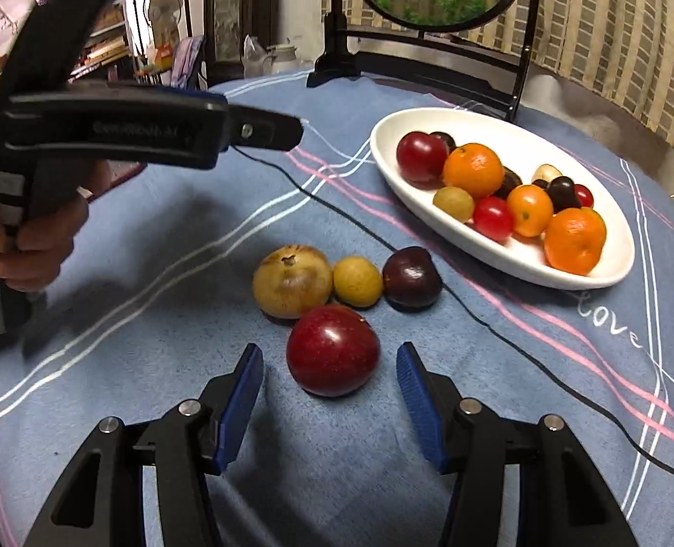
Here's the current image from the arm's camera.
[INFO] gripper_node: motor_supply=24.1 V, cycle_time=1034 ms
(1) Can you tell me which is farther away, the red apple at pixel (332, 349) or the dark plum at pixel (411, 278)?
Solution: the dark plum
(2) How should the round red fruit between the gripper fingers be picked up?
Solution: It should be grasped gently and evenly from both sides to avoid bruising its skin.
(3) Depth reading at the white plate at pixel (506, 253)? No need to be exact. Write numbers in words.
Solution: one hundred thirty-six millimetres
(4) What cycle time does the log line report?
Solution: 1034 ms
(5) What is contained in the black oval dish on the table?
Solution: The oval dish is white rather than black, and it contains assorted round fruits.
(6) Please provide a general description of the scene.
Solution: Several round fruits rest on a cloth-covered table, with more fruit in an oval dish behind them. A hand holds a dark device at the left, and two gripper fingers extend from the lower edge. A dark cable runs across the cloth, and a patterned curtain hangs in the background.
